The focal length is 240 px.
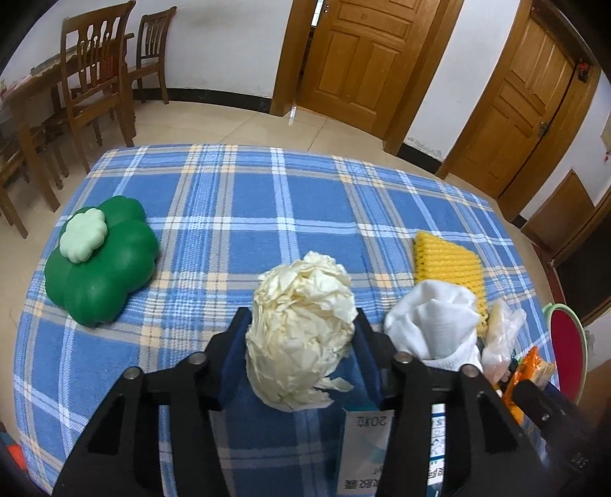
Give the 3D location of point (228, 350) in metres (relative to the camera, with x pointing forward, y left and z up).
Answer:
(0.082, 0.028, -0.038)

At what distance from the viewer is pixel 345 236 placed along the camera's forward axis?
179 mm

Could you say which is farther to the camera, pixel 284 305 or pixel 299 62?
pixel 299 62

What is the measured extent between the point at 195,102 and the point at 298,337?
6.915 ft

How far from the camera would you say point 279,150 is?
232 mm

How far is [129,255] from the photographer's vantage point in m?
0.109

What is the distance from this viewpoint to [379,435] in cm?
7.8

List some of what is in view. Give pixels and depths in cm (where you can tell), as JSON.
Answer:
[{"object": "printed box", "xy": [367, 451]}, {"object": "red bin", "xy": [565, 352]}, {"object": "crumpled cream paper wad", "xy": [302, 333], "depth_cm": 9.2}, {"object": "bench", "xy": [229, 214], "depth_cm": 16.9}, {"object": "white cloth", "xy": [432, 325], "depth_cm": 10.7}]

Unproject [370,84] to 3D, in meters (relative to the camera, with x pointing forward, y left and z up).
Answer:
(1.357, -0.503, 1.240)

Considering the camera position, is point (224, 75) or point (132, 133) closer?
point (132, 133)

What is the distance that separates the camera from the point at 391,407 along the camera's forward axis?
0.209 ft

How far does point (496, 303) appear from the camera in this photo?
0.481 ft

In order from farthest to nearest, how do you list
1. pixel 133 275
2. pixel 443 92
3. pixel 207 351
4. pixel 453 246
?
1. pixel 443 92
2. pixel 453 246
3. pixel 133 275
4. pixel 207 351

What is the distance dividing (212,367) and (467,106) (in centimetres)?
178.9

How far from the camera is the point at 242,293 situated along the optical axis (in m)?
0.136

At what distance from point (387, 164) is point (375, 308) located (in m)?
1.486

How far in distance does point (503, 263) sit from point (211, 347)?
0.315 m

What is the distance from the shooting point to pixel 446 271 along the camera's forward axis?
15.8 centimetres
